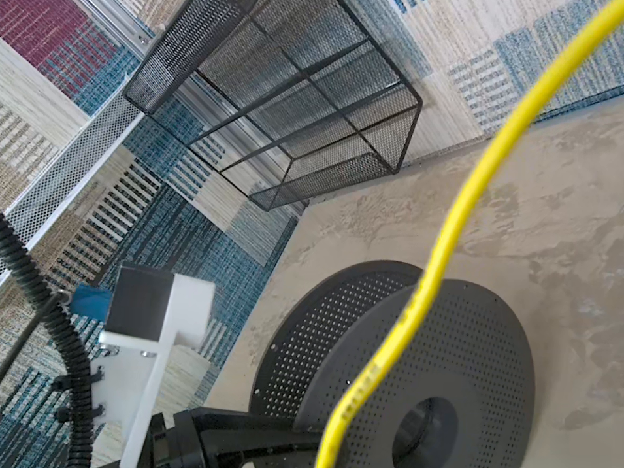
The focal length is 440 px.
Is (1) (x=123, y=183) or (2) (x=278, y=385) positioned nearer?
(2) (x=278, y=385)

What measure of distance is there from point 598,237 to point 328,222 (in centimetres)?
46.8

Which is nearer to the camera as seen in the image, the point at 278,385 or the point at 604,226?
the point at 278,385

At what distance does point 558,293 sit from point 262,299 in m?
0.523

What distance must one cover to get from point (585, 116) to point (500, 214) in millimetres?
140

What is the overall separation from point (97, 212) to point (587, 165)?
708mm

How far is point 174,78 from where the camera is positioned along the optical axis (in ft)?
1.963

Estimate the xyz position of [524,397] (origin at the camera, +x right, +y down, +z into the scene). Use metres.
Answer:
(0.148, 0.107, 0.302)

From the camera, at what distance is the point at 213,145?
0.895 m

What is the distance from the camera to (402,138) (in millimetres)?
631

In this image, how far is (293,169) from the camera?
867 millimetres

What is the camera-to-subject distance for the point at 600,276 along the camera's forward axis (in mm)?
376

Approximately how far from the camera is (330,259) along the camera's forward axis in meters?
0.722

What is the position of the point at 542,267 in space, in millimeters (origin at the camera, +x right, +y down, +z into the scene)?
(221, 31, 422)

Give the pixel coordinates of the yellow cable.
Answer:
[493, 154]

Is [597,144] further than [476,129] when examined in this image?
No

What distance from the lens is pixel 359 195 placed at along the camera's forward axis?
0.786 m

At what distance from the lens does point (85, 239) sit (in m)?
0.731
